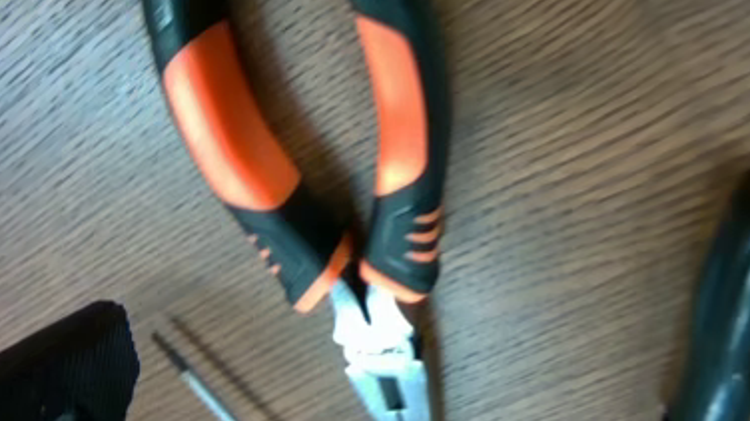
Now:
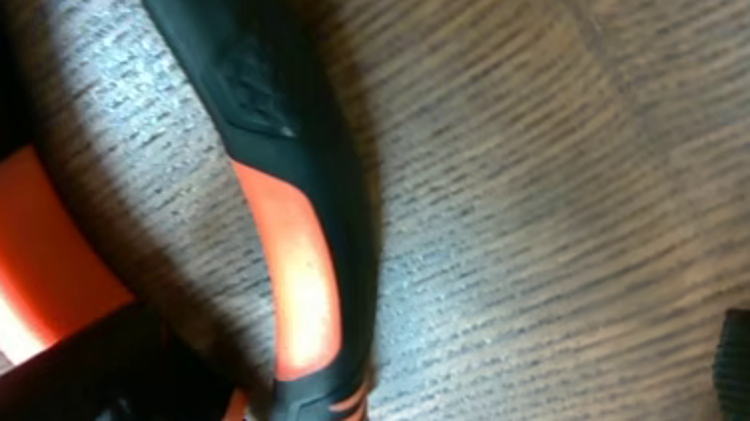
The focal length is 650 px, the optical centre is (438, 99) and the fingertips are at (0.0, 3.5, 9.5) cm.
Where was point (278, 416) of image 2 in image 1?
[377, 230]
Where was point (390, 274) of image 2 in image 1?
[460, 133]
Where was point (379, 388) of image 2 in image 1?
[448, 233]
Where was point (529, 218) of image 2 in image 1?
[562, 86]
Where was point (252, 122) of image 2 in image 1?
out of view
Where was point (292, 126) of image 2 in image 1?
out of view
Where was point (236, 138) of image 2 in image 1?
out of view
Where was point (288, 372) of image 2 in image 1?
[384, 187]
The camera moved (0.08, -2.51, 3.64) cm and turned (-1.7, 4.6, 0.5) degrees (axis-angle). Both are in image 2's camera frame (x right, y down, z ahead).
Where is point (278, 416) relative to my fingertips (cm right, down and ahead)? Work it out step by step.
Match in image 1: (377, 230)
Lens distortion: small
Corrected for the turn = (377, 230) rotated by (1.7, -4.6, -0.5) degrees = (325, 212)
Parallax in y = 212 - 416 = -204 px
Pixels from centre = 212 - 99 = 113 px
Depth = (focal length × move down - pixels from centre × move ahead) / parallax = (650 × (-2.51) - 113 × 3.64) / (-204) = (-1631.5 - 411.32) / (-204) = -2042.82 / (-204) = 10.0 cm
Right of the camera = (x - centre x) × depth / focal length = (278 - 438) × 10.0 / 650 = -2.5 cm
Down from the camera = (y - centre y) × depth / focal length = (416 - 99) × 10.0 / 650 = 4.9 cm
Offset = (right, down, depth) - fingertips = (-2.5, 4.9, 10.0) - (0.0, 3.5, 9.5) = (-2.5, 1.4, 0.5) cm
Would the fingertips close on that exact spot? maybe
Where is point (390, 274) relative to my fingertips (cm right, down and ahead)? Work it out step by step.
Match in image 1: (460, 133)
Lens distortion: small
Corrected for the turn = (460, 133) rotated by (1.7, -4.6, -0.5) degrees = (408, 114)
Parallax in y = 114 - 274 = -160 px
Pixels from centre = 114 - 99 = 15 px
Depth = (focal length × move down - pixels from centre × move ahead) / parallax = (650 × (-2.51) - 15 × 3.64) / (-160) = (-1631.5 - 54.6) / (-160) = -1686.1 / (-160) = 10.5 cm
Right of the camera = (x - centre x) × depth / focal length = (390 - 438) × 10.5 / 650 = -0.8 cm
Down from the camera = (y - centre y) × depth / focal length = (274 - 99) × 10.5 / 650 = 2.8 cm
Offset = (right, down, depth) - fingertips = (-0.8, 2.8, 10.5) - (0.0, 3.5, 9.5) = (-0.8, -0.7, 1.0) cm
Would the fingertips close on that exact spot? maybe
